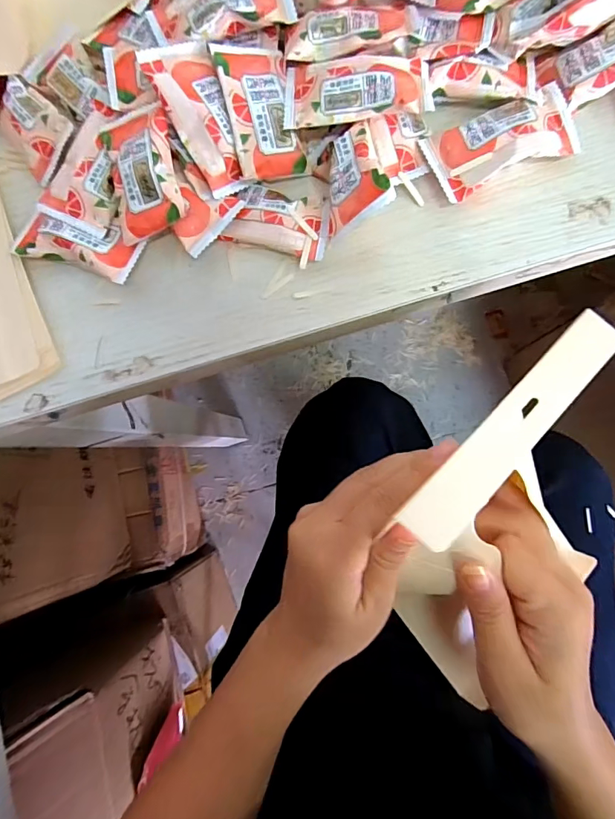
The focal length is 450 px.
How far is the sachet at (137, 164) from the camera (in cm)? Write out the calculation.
Opposite edges: (129, 113), (158, 235)
True size: about 6.6 cm
Size in the image = sqrt((158 - 129)^2 + (235 - 113)^2) = 125 px
Depth = focal length * true size / size in the image = 450 * 6.6 / 125 = 23.8 cm
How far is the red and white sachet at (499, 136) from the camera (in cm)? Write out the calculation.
Opposite edges: (433, 174), (571, 115)
True size: about 7.9 cm
Size in the image = sqrt((571 - 433)^2 + (174 - 115)^2) = 150 px
Depth = focal length * true size / size in the image = 450 * 7.9 / 150 = 23.7 cm
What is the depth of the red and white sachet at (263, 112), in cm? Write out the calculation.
Opposite edges: (242, 46), (278, 181)
True size: about 7.4 cm
Size in the image = sqrt((278 - 242)^2 + (181 - 46)^2) = 140 px
Depth = focal length * true size / size in the image = 450 * 7.4 / 140 = 23.8 cm
